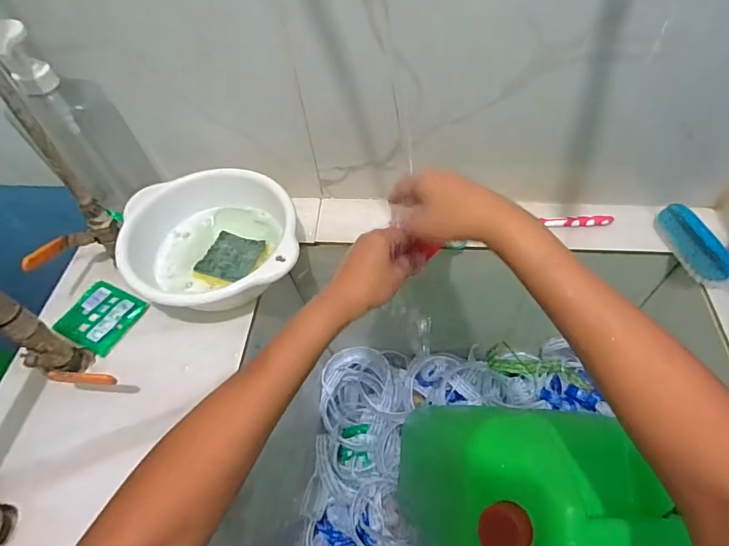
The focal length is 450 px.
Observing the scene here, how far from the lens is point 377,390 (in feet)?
2.896

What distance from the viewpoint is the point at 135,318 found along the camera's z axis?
603mm

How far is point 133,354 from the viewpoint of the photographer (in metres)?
0.582

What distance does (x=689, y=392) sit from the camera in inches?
9.38

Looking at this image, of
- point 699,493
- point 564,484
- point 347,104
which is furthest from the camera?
point 347,104

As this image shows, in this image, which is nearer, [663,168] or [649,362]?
[649,362]

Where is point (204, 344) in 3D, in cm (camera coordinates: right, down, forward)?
(-19.0, 8.5, 58.0)

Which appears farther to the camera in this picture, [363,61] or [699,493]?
[363,61]

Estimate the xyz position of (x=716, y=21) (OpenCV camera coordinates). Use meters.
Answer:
(0.393, -0.281, 0.445)

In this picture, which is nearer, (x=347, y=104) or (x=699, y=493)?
(x=699, y=493)

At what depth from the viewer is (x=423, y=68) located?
19.37 inches

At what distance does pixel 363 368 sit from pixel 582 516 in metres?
0.567

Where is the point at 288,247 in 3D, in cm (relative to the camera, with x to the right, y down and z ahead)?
(-8.7, -3.1, 54.3)

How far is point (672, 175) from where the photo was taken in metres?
0.576

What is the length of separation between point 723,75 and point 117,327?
0.795 m

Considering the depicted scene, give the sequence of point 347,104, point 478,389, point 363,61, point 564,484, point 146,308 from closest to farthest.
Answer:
point 564,484 → point 363,61 → point 347,104 → point 146,308 → point 478,389

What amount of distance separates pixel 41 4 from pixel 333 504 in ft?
2.550

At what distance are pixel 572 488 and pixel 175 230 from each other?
550mm

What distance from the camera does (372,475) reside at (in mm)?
830

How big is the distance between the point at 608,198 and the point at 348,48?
416 mm

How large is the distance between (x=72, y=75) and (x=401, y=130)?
1.220 feet

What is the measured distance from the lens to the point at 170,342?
584 millimetres

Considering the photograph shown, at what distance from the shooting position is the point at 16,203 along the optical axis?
0.796m
